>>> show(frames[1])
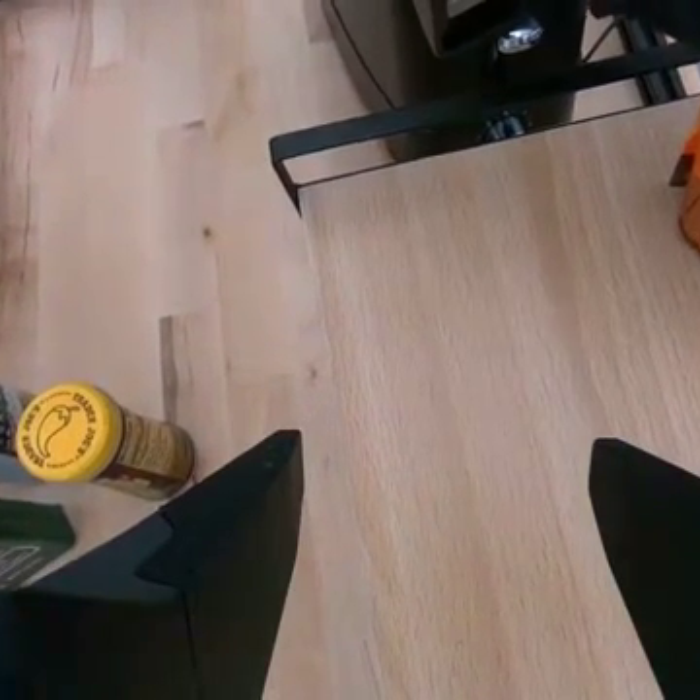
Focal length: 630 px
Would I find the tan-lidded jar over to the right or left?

Left.

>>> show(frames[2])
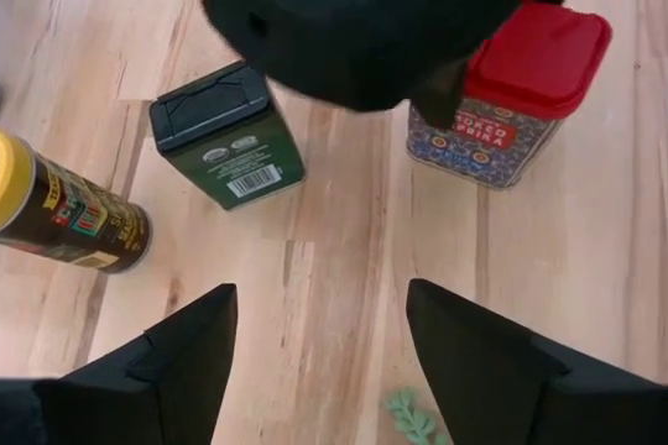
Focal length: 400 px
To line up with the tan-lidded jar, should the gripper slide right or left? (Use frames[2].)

Left.

